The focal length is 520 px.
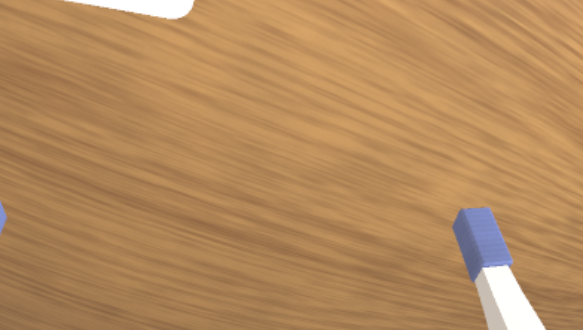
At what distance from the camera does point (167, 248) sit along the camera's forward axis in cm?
36.2

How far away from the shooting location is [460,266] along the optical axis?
40.1 cm

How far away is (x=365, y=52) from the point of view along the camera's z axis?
0.259m

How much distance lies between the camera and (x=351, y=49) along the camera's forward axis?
25.7 cm

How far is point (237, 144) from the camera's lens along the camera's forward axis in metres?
0.297

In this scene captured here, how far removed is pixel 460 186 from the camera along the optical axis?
33.4 centimetres

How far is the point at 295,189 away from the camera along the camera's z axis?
0.325 metres
